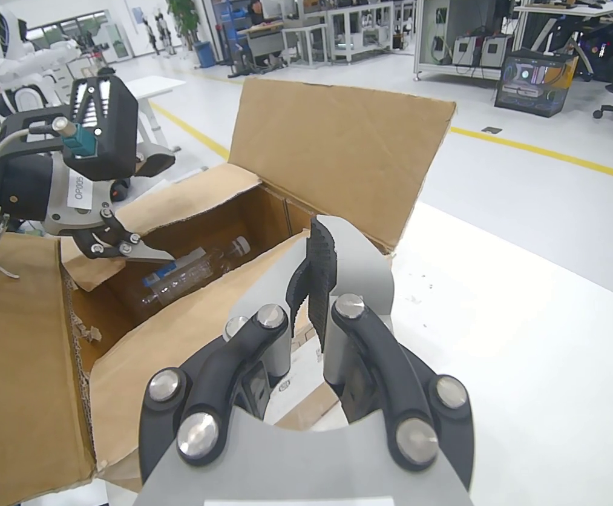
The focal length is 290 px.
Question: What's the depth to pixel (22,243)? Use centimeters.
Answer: Close to 29.1 cm.

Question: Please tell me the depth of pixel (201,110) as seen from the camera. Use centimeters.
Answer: Around 338.9 cm.

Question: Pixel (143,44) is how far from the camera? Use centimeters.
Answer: Estimated at 543.2 cm.

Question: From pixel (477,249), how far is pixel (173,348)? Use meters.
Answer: It comes to 0.421 m.

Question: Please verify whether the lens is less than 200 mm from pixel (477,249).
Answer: No.

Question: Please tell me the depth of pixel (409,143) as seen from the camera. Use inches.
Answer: Around 8.7 in.

